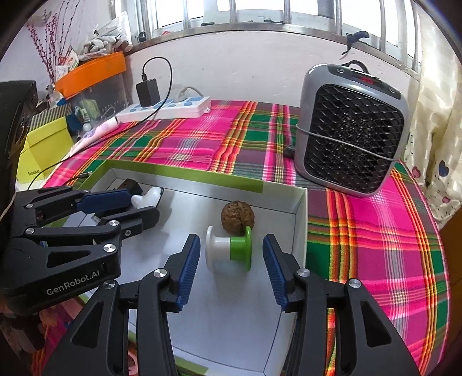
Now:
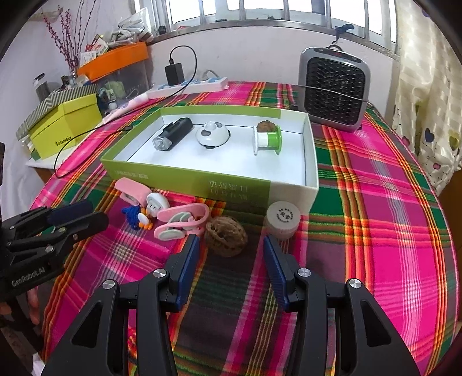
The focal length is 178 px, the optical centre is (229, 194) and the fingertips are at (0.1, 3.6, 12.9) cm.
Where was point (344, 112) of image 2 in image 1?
[363, 176]
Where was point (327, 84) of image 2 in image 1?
[344, 131]
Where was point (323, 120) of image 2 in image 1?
[330, 184]
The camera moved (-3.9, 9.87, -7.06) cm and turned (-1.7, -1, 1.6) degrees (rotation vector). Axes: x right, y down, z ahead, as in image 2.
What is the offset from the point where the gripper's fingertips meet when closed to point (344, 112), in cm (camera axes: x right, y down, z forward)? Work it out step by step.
Match in image 1: (363, 176)
Lens distortion: too large to triangulate
Depth by eye ≈ 20.9 cm
Right of the camera ≈ 17.5 cm
Down from the camera ≈ -12.5 cm
Offset = (right, down, depth) − fingertips = (17.5, -12.5, 20.9) − (0.1, 3.6, 12.9) = (17.4, -16.1, 8.0) cm
If I closed now, would that point be between the fingertips? no
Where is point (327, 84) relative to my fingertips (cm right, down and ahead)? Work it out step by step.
Match in image 1: (344, 131)
Lens distortion: too large to triangulate
Depth by eye ≈ 19.6 cm
Right of the camera ≈ 14.3 cm
Down from the camera ≈ -16.2 cm
Offset = (right, down, depth) − fingertips = (14.3, -16.2, 19.6) − (0.1, 3.6, 12.9) = (14.2, -19.8, 6.7) cm
If I closed now, would that point be between the fingertips? no
